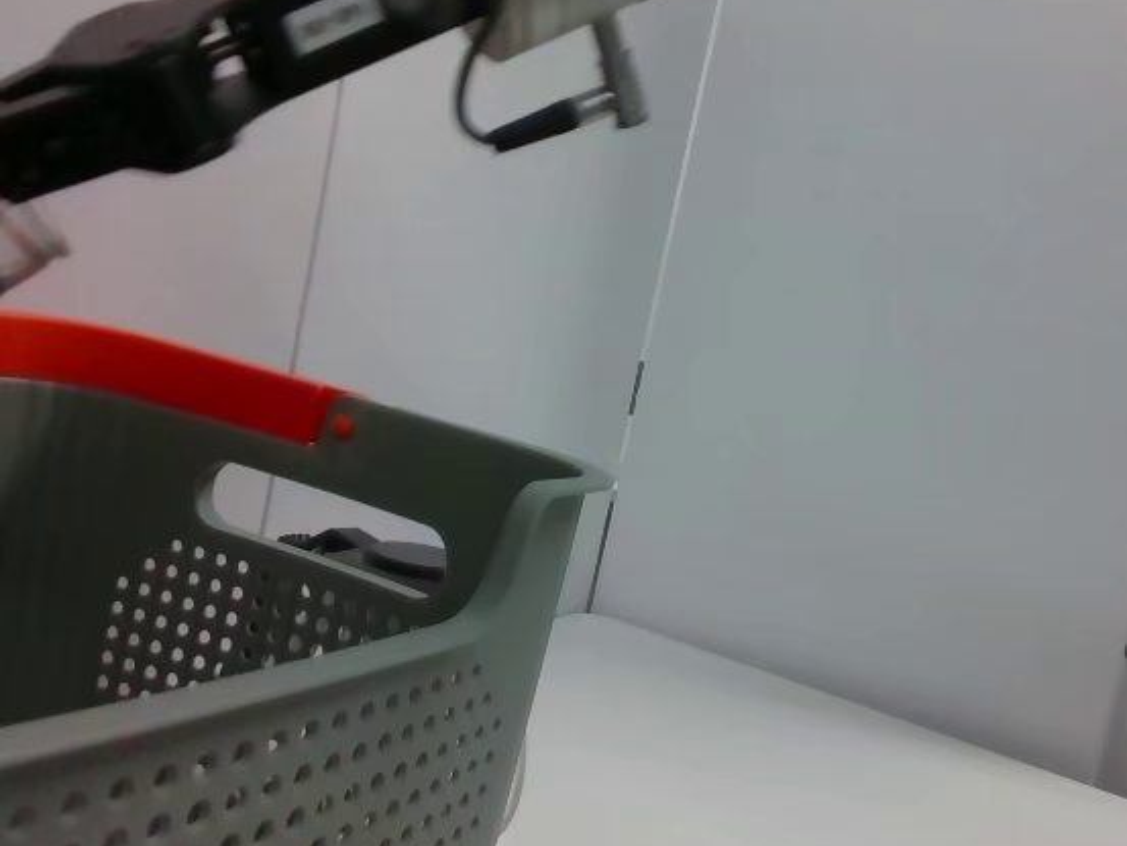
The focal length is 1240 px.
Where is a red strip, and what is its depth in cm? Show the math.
Location: (47, 349)
Edges: (160, 405), (174, 343)
Size in the image = √((174 − 160)² + (405 − 343)²) = 64 px
Actual size ≈ 2.4 cm
Depth = focal length × actual size / size in the image = 1240 × 2.4 / 64 = 46.5 cm
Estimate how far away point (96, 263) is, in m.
0.51
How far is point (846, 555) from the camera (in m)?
0.93
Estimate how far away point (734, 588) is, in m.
0.96
